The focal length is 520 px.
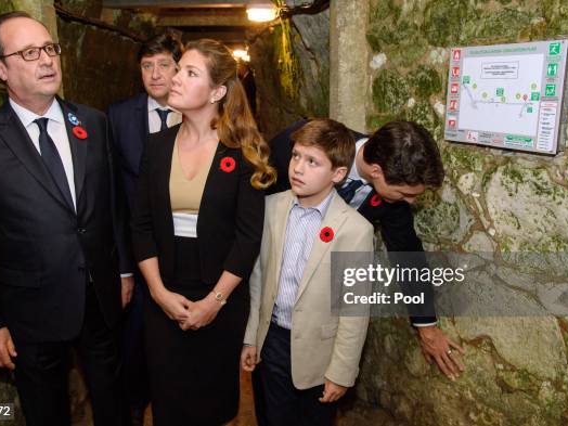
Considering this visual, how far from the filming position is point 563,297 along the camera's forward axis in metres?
1.88

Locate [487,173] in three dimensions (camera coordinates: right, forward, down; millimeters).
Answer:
(822, 2127, -158)

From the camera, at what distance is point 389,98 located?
2.71 meters

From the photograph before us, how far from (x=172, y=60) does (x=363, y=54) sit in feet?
3.55

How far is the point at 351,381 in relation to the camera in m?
2.08

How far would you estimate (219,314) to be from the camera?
7.06 feet

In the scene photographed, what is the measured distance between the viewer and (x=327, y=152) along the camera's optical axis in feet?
6.58

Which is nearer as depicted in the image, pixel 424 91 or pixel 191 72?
pixel 191 72

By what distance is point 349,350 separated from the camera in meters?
2.05

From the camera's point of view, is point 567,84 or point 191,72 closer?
point 567,84

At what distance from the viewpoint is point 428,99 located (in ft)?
7.92

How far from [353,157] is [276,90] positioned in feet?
12.4

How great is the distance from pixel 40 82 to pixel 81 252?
2.21ft

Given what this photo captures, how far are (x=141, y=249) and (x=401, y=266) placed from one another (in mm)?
1255

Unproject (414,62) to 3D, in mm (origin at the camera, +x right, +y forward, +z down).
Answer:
(621, 2491, -717)

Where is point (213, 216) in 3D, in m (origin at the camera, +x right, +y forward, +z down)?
(-0.28, 2.05, 0.01)

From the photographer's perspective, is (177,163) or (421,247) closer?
(177,163)

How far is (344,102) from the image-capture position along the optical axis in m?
2.93

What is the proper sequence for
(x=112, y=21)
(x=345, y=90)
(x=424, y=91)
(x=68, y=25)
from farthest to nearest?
(x=112, y=21) → (x=68, y=25) → (x=345, y=90) → (x=424, y=91)

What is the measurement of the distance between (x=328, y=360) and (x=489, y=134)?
1.10 m

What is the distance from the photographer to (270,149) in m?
2.31

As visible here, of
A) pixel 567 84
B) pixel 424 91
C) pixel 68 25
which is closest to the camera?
pixel 567 84

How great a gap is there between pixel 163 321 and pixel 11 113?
1016 mm
